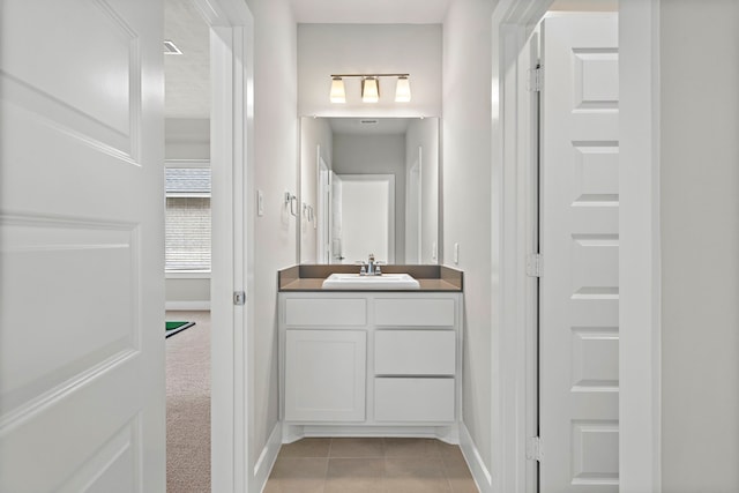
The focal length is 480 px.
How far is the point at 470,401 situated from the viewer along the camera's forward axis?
2.52m

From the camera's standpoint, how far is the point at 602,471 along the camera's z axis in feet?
6.15

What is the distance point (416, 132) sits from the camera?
3414 millimetres

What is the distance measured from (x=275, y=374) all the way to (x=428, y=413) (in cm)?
88

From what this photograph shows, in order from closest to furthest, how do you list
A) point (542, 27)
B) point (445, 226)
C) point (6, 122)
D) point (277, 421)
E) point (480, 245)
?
point (6, 122) < point (542, 27) < point (480, 245) < point (277, 421) < point (445, 226)

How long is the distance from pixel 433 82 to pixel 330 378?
2125 mm

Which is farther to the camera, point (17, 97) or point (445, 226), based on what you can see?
point (445, 226)

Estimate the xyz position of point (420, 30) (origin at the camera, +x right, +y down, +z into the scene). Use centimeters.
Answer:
(36, -151, 338)

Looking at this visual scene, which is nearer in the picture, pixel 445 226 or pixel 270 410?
pixel 270 410

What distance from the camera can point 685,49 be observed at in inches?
30.7

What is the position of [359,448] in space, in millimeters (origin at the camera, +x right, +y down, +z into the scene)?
(-54, 1116, 2660)

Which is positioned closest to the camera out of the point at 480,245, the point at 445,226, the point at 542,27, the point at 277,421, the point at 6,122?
the point at 6,122

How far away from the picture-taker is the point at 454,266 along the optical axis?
295 cm

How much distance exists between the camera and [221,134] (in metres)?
1.94

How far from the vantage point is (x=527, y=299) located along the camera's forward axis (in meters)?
1.89

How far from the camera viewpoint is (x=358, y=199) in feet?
11.4

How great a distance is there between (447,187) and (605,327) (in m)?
1.55

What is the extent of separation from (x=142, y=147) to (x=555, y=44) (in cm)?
156

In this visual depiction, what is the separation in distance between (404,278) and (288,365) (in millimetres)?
902

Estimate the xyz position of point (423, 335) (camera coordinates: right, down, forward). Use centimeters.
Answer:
(30, 50, 271)

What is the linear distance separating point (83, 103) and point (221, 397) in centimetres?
143

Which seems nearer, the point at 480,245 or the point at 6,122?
the point at 6,122

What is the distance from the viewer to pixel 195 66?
14.6 feet
